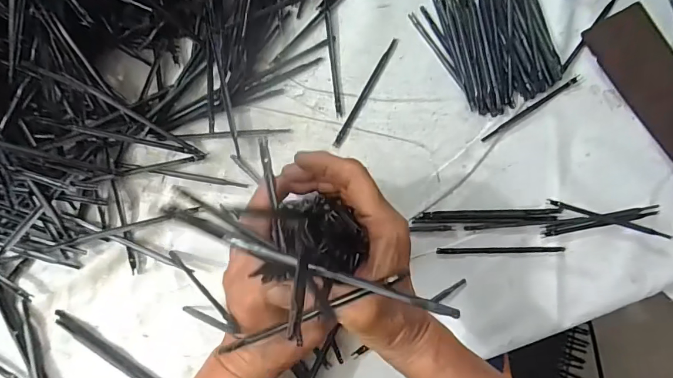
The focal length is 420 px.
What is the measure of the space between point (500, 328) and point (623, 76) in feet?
1.014

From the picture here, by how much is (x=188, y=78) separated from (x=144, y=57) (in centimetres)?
5.1

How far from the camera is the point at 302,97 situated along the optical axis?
0.432 meters

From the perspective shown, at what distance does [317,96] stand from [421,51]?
12.4 cm

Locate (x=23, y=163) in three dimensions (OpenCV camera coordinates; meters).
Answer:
(-0.270, -0.022, 0.361)

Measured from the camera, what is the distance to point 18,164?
359 mm

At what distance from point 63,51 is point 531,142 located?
455mm

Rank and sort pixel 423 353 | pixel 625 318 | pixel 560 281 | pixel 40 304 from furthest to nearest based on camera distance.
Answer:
pixel 625 318, pixel 560 281, pixel 40 304, pixel 423 353

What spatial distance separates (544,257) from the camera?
435 millimetres

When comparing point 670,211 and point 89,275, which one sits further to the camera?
point 670,211

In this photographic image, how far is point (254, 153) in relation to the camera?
42.1 cm

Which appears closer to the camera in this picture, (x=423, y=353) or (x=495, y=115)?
(x=423, y=353)

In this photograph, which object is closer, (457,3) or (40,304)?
(40,304)

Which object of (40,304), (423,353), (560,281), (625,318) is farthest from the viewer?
(625,318)

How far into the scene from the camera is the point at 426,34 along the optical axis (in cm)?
45.3

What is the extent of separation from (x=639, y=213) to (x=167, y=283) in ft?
1.615

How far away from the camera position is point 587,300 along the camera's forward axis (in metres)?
0.434

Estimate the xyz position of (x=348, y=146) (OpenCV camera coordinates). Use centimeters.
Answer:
(1.2, -4.4, 42.9)

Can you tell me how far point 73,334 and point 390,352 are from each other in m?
0.295

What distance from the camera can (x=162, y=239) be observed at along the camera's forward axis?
0.401 m

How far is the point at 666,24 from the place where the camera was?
48.6cm

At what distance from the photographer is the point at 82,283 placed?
1.262ft

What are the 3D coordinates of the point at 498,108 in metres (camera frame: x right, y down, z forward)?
(0.170, -0.085, 0.439)
